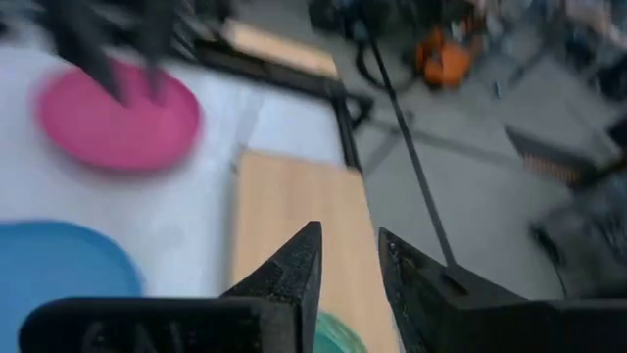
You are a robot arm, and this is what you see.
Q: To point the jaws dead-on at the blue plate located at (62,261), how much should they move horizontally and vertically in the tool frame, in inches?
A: 9.8 left; 4.8 down
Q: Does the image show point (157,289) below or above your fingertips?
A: below
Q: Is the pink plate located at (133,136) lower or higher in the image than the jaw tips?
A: higher
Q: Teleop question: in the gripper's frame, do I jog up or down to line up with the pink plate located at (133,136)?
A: down
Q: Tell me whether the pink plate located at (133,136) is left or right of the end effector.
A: left
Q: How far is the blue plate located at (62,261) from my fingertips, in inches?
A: 12.5
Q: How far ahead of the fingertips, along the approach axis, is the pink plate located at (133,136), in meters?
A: 0.310
